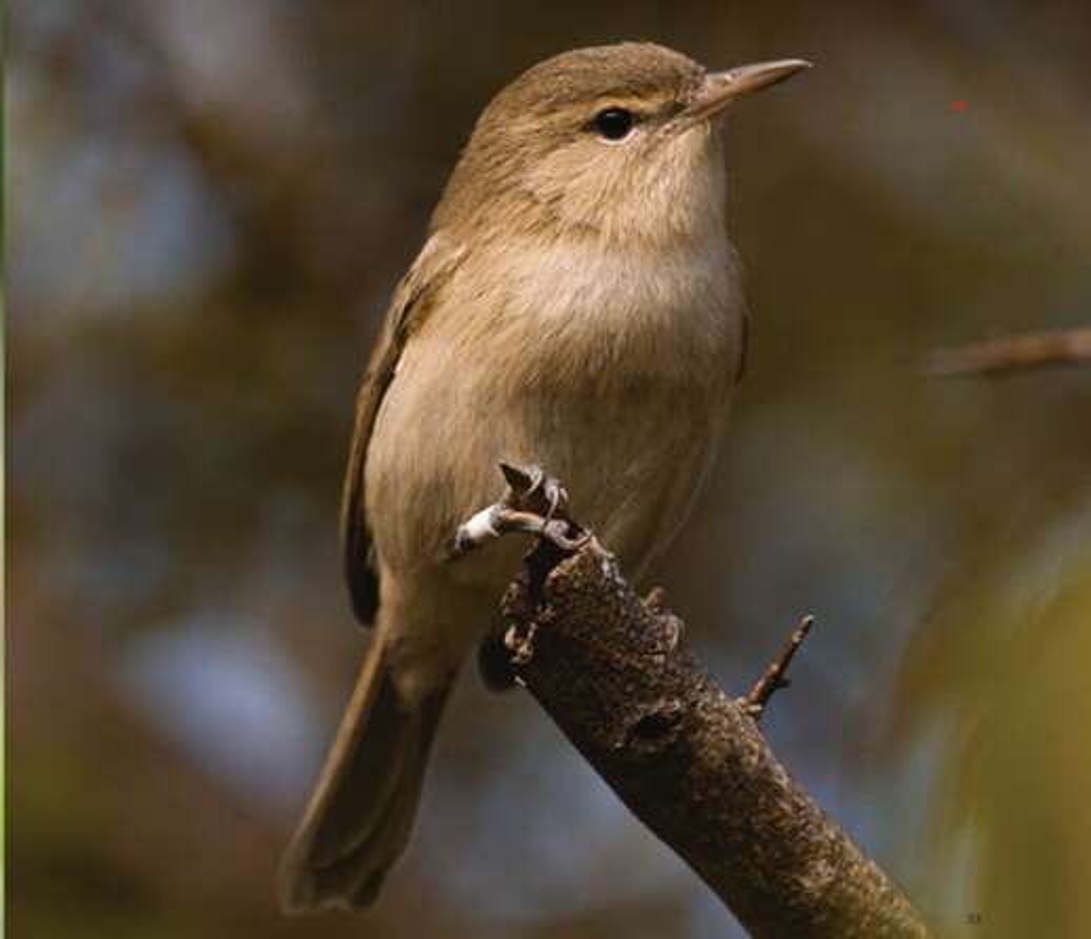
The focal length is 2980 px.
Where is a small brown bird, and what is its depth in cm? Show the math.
Location: (529, 377)
Edge pixels: (302, 908), (675, 55)
Size in the image = √((675 − 302)² + (908 − 55)²) = 931 px
Actual size ≈ 12.3 cm
Distance = focal length × actual size ÷ size in the image = 2980 × 12.3 ÷ 931 = 39.4 cm
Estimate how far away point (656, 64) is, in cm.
39.5
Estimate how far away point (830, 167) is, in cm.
40.6
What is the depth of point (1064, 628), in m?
0.285
